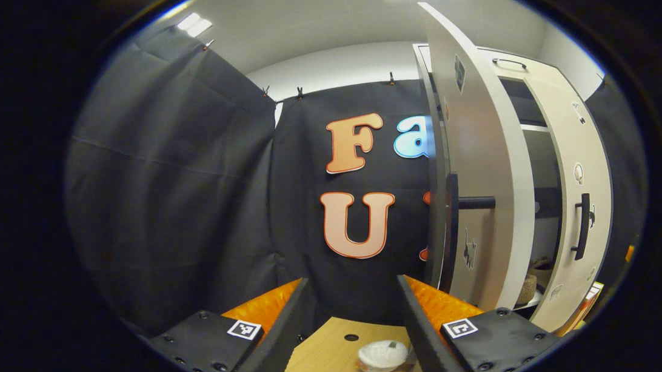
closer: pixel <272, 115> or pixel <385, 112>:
Pixel <385, 112>
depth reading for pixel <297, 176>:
944 mm
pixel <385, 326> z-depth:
663 mm
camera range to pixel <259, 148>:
877 mm
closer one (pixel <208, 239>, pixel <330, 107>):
Pixel <208, 239>
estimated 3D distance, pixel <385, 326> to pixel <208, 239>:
879 mm
